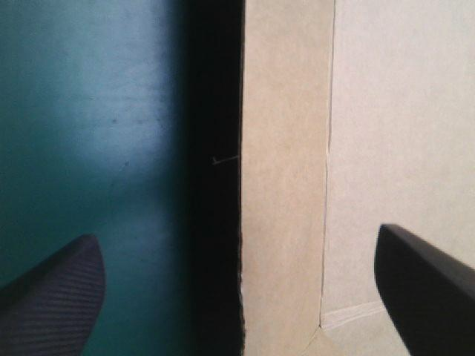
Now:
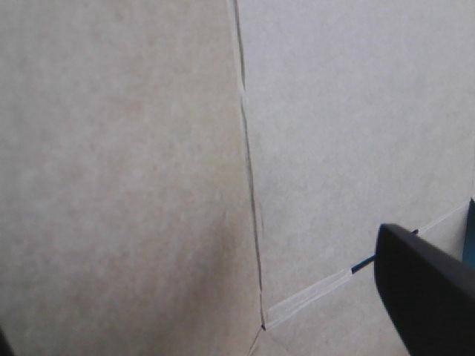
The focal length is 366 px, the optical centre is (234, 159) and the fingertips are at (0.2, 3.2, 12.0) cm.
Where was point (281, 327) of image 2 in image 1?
[332, 332]
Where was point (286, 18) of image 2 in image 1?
[358, 115]
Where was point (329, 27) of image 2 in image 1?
[383, 124]
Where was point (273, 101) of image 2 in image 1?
[345, 163]
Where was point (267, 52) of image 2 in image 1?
[345, 133]
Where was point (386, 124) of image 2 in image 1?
[419, 194]
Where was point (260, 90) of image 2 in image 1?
[337, 155]
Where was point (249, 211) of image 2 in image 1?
[322, 232]
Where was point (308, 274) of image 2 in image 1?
[355, 294]
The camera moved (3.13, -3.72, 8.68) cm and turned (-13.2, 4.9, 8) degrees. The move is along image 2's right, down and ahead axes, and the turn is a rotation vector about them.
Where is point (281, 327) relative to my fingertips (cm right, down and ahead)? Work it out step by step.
Same point in image 1: (332, 332)
Lens distortion: small
Corrected for the turn = (332, 332) rotated by (13.2, -4.9, -8) degrees = (309, 224)
Disparity in y = 224 − 327 = -103 px
Pixels from centre = 224 − 159 = 65 px
Depth = (focal length × move down − pixels from centre × move ahead) ÷ disparity = (366 × (-3.72) − 65 × 8.68) ÷ (-103) = (-1361.52 − 564.2) ÷ (-103) = -1925.72 ÷ (-103) = 18.7 cm
Right of the camera = (x − centre x) × depth ÷ focal length = (281 − 234) × 18.7 ÷ 366 = 2.4 cm
Down from the camera = (y − centre y) × depth ÷ focal length = (327 − 159) × 18.7 ÷ 366 = 8.6 cm
From the fingertips = (right, down, depth) − fingertips = (2.4, 8.6, 18.7) − (0.2, 3.2, 12.0) = (2.2, 5.4, 6.7) cm
Would the fingertips close on that exact spot? no
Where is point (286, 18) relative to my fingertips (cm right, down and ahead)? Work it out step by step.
Same point in image 1: (358, 115)
Lens distortion: small
Corrected for the turn = (358, 115) rotated by (13.2, -4.9, -8) degrees = (317, 12)
Disparity in x = 317 − 286 = 31 px
Pixels from centre = 317 − 234 = 83 px
Depth = (focal length × move right − pixels from centre × move ahead) ÷ disparity = (366 × 3.13 − 83 × 8.68) ÷ 31 = (1145.58 − 720.44) ÷ 31 = 425.14 ÷ 31 = 13.7 cm
Right of the camera = (x − centre x) × depth ÷ focal length = (286 − 234) × 13.7 ÷ 366 = 1.9 cm
Down from the camera = (y − centre y) × depth ÷ focal length = (18 − 159) × 13.7 ÷ 366 = -5.3 cm
From the fingertips = (right, down, depth) − fingertips = (1.9, -5.3, 13.7) − (0.2, 3.2, 12.0) = (1.7, -8.5, 1.7) cm
Would the fingertips close on that exact spot? no
